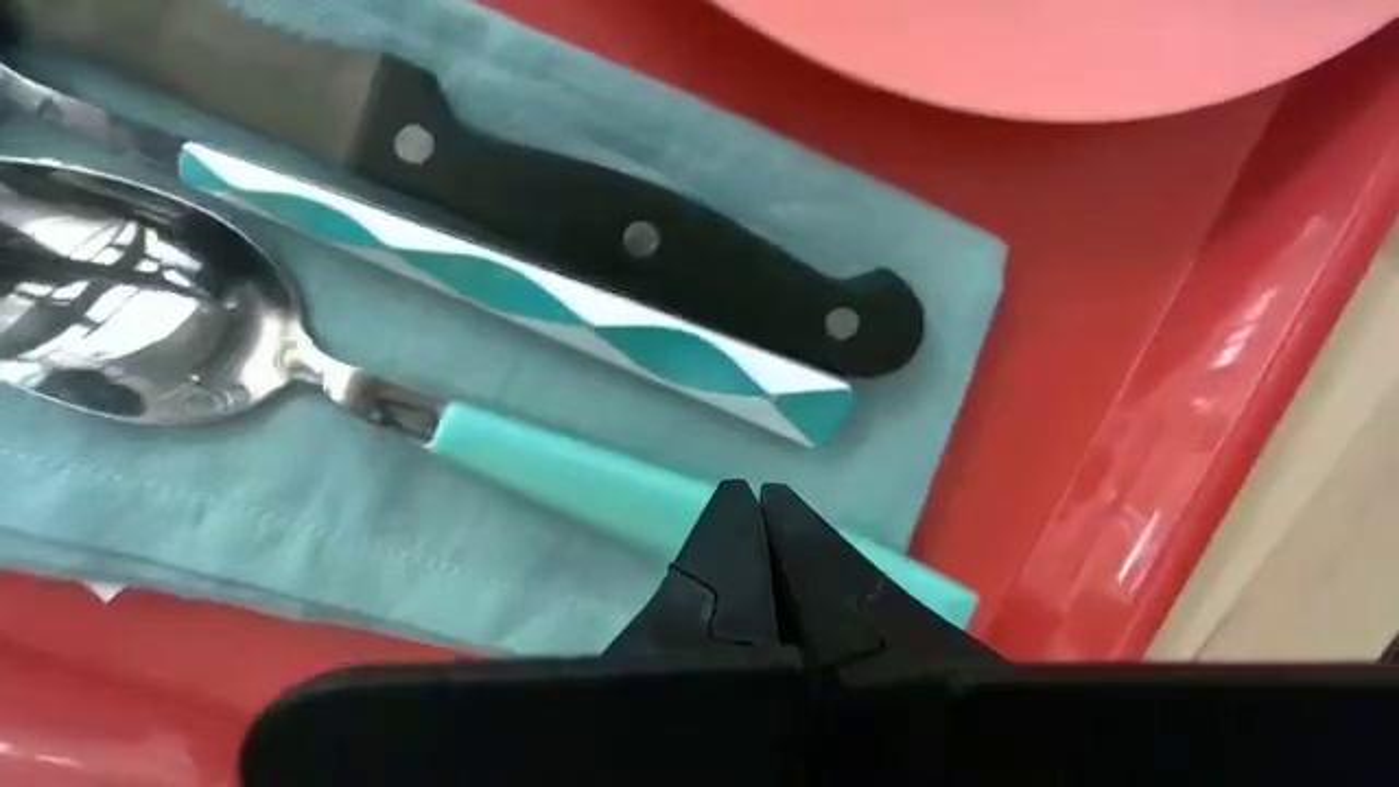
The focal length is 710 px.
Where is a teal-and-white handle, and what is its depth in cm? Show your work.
Location: (726, 372)
Edges: (186, 147), (843, 421)
Apparent size = √((843 - 186)² + (421 - 147)²) = 712 px
Actual size ≈ 12.1 cm
Depth = focal length × actual size / apparent size = 710 × 12.1 / 712 = 12.1 cm
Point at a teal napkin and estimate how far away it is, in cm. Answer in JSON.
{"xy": [285, 512], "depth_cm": 12.8}
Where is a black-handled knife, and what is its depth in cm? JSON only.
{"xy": [342, 101], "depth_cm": 11.6}
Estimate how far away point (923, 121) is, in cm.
13.9
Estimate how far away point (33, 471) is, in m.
0.119
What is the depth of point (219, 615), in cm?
13.4
